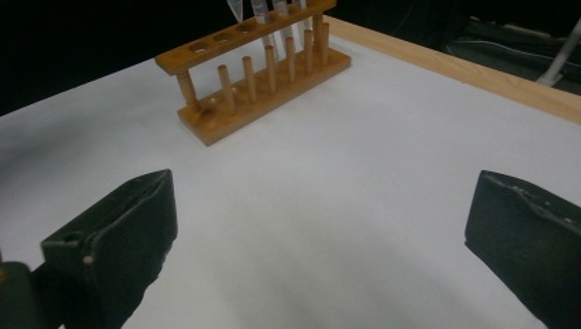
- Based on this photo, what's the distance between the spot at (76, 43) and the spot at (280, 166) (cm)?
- It comes to 44.5 cm.
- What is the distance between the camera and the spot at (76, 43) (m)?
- About 0.494 m.
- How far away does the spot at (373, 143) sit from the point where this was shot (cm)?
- Roughly 31.8 cm from the viewpoint.
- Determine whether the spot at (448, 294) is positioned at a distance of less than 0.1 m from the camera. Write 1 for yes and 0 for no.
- 0
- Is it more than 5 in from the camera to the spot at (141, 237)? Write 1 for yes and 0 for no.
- 0
